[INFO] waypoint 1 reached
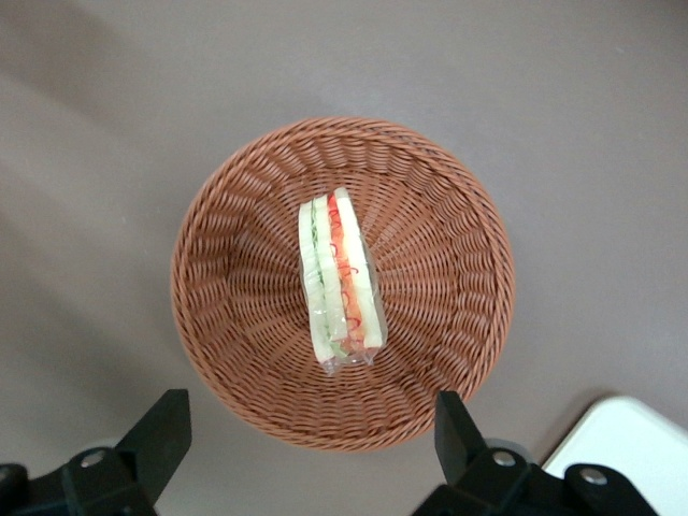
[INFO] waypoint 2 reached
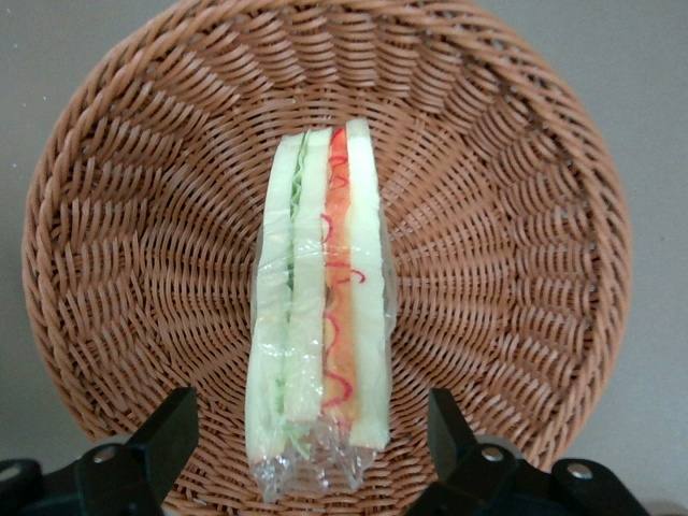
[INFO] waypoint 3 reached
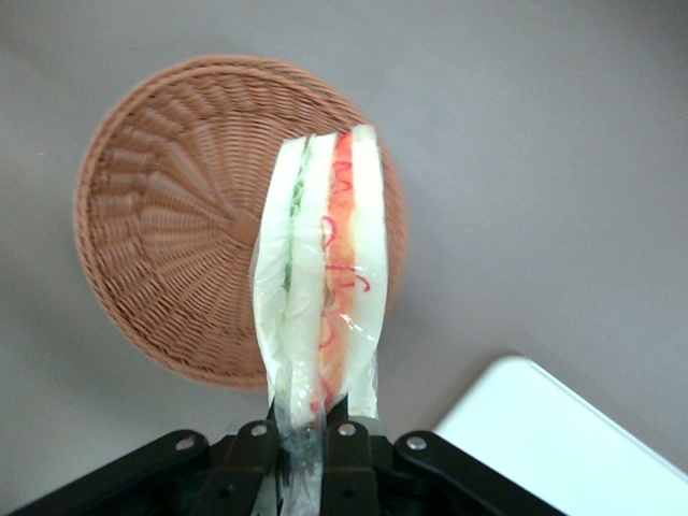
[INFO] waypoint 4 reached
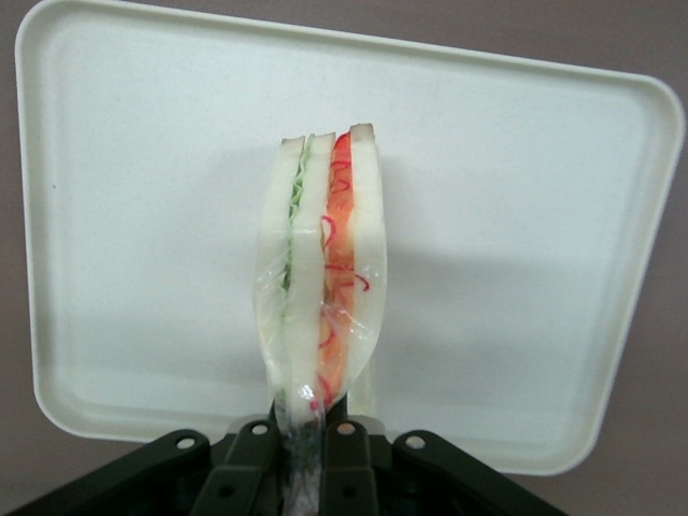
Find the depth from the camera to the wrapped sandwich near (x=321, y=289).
0.131 m
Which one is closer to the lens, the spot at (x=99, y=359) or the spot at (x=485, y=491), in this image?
the spot at (x=485, y=491)
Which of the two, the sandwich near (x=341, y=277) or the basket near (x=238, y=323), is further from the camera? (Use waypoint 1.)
the basket
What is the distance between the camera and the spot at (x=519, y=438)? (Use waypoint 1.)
0.432 m
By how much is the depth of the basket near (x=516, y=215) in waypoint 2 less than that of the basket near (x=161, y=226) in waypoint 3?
0.179 m
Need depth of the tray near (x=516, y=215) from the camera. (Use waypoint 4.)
0.264 m
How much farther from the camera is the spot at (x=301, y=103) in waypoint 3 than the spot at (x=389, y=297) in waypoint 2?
0.190 m
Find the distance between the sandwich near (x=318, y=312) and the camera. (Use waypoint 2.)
0.148 m
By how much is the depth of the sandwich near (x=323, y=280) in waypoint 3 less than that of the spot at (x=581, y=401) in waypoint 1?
0.291 m
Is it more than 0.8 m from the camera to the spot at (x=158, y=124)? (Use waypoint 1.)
no
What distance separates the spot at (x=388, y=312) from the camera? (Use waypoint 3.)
0.426 m
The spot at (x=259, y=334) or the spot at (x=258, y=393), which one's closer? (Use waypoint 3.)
the spot at (x=259, y=334)
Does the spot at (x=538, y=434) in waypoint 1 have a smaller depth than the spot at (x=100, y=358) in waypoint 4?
no
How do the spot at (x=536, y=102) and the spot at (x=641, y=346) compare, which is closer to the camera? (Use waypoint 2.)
the spot at (x=536, y=102)
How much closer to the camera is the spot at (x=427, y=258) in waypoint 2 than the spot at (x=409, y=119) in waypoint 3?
0.150 m
